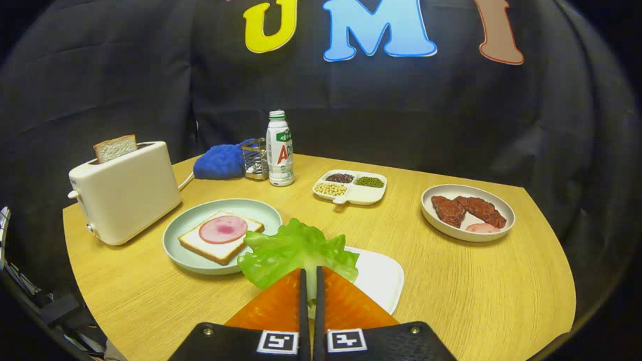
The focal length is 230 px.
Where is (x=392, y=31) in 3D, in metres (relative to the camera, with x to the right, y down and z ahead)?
(0.201, -0.470, 0.481)

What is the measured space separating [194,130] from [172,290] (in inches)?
46.59

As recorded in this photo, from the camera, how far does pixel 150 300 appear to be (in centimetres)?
19.4

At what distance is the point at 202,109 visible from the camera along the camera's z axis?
1.028 metres

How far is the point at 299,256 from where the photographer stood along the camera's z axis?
0.163 metres

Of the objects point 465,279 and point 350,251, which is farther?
point 350,251

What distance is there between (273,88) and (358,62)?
341mm

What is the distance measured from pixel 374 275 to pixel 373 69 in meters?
0.585

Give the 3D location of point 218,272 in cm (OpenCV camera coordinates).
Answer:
(-12.9, 13.4, 24.9)

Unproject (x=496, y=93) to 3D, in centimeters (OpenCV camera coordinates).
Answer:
(46.1, -26.1, 42.8)

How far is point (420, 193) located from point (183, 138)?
3.960ft

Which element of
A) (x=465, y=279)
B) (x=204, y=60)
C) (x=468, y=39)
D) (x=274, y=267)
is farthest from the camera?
(x=204, y=60)

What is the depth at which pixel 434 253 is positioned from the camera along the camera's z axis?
29.8 cm

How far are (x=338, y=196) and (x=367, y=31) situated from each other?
1.764ft

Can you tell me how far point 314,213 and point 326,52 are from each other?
1.841 ft

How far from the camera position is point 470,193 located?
0.446 m

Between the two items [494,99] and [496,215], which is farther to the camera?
[494,99]

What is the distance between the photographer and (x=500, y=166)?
50.5 cm

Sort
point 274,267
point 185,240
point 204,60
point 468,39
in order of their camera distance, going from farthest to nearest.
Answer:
point 204,60 > point 468,39 > point 185,240 > point 274,267

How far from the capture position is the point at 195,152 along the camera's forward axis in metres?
1.202

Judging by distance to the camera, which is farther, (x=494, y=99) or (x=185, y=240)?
(x=494, y=99)

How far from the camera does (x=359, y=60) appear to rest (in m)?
0.573

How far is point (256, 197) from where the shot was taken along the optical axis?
0.516 m
